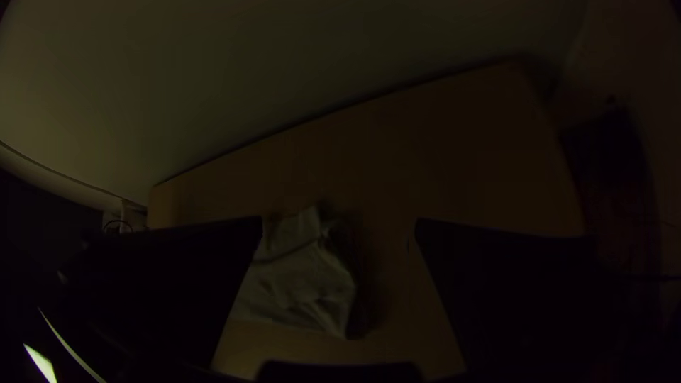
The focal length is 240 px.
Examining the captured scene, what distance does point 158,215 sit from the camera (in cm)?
66.8

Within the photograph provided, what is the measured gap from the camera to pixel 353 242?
393 mm

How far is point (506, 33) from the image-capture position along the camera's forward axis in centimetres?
35.9

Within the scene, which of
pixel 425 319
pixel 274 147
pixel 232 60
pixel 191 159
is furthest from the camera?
pixel 191 159

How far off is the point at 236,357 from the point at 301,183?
45.7 cm

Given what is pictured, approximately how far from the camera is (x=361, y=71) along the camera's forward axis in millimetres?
442

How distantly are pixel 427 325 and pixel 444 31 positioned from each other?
497 millimetres

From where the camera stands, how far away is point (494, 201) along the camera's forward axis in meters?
0.326

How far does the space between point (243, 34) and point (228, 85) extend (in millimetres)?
126

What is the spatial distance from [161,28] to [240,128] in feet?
1.047

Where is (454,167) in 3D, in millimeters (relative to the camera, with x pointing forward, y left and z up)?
(369, -189, -10)

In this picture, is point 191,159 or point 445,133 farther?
point 191,159

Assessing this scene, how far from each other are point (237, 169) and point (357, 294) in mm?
394

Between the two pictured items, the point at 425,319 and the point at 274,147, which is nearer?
the point at 425,319

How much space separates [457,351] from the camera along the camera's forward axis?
0.264 m

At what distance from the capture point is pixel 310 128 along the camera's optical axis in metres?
0.508

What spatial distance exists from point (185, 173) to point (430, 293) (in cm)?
72.8

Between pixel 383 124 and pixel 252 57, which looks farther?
pixel 383 124

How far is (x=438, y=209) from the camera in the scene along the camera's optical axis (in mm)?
359

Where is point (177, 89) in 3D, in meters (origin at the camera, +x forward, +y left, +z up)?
(0.384, 0.314, 0.141)

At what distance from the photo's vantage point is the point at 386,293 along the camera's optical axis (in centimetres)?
34.5

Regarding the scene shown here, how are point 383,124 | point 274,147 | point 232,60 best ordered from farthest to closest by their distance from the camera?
point 274,147 > point 383,124 > point 232,60

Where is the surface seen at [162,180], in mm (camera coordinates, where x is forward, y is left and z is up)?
(732, 659, -70)
